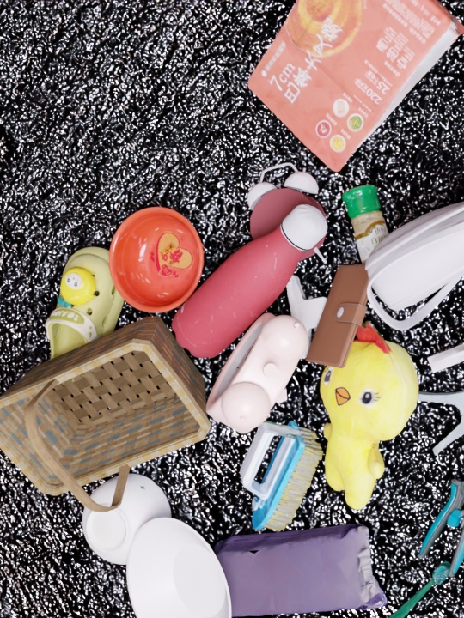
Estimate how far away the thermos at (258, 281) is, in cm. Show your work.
Edge pixels: (321, 211), (183, 348)
Actual span across the line of sight ≈ 22.2 cm
Span in pixels = √((321 - 183)² + (348 - 211)²) = 194 px
Focal length ≈ 790 px
Distance from the camera = focal length × actual span / span in pixels = 790 × 22.2 / 194 = 90.4 cm
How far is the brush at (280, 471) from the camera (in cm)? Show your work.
Edge pixels: (296, 424), (252, 528)
Actual span across the line of sight ≈ 13.2 cm
Span in pixels = √((296 - 252)² + (528 - 424)²) = 113 px
Distance from the camera = focal length × actual span / span in pixels = 790 × 13.2 / 113 = 92.3 cm
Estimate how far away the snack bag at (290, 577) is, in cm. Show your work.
Edge pixels: (225, 578), (372, 564)
Actual span across the line of sight ≈ 17.3 cm
Span in pixels = √((372 - 225)² + (578 - 564)²) = 148 px
Distance from the camera = focal length × actual span / span in pixels = 790 × 17.3 / 148 = 92.3 cm
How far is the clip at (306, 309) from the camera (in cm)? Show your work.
Edge pixels: (286, 286), (322, 313)
Actual span across the line of sight ≈ 5.4 cm
Span in pixels = √((322 - 286)² + (313 - 286)²) = 45 px
Distance from the camera = focal length × actual span / span in pixels = 790 × 5.4 / 45 = 94.8 cm
